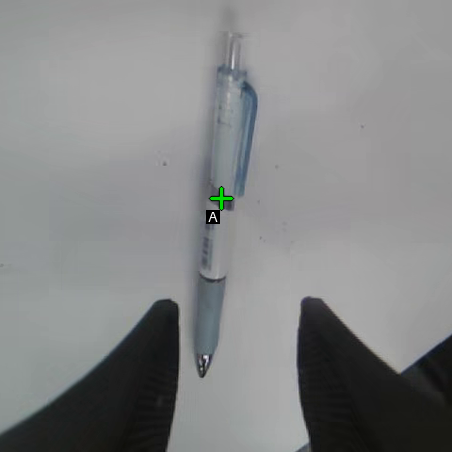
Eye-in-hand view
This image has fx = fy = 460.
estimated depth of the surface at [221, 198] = 0.180 m.
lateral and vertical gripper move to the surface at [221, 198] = Left by 0.006 m, up by 0.013 m.
